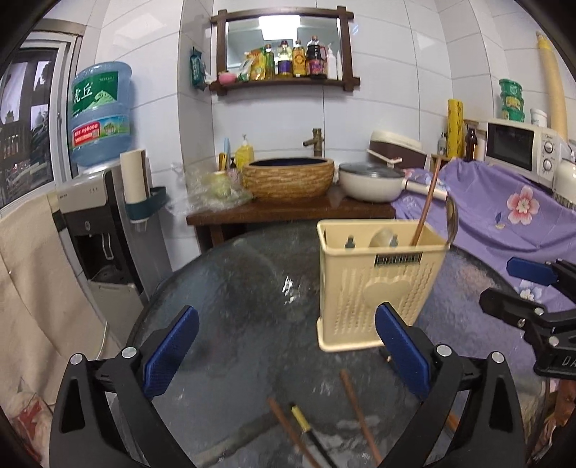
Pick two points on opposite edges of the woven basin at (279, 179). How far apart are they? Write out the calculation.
Actual span ≈ 35.1 cm
Edge pixels: (243, 180), (332, 178)
Apparent span = sqrt((332 - 243)^2 + (180 - 178)^2) = 89 px
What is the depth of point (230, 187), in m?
0.829
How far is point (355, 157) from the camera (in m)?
1.121
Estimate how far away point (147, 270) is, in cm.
73.7
